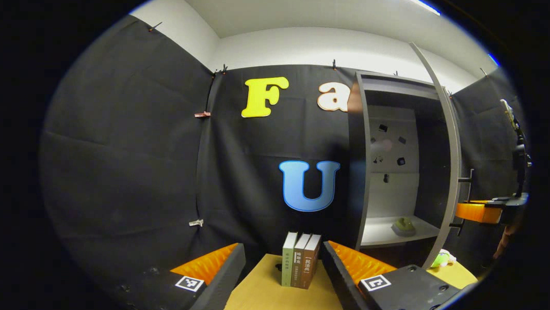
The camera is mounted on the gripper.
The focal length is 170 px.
Prompt: Quick one: the spot at [384, 249] nearer the lens than the spot at [272, 241]?
Response: yes

Prompt: Give the depth of the spot at [304, 245] relative to the camera. (in cm) Round it.
Response: 54

Prompt: Measure the spot at [304, 245] to the spot at [272, 241], straight line. (in cm) Round it.
Response: 38

Prompt: Which is farther away in this picture, the spot at [228, 119] or the spot at [370, 225]?
Response: spot at [228, 119]

Prompt: distance camera the spot at [341, 204]
(in cm) Round it.
Response: 82

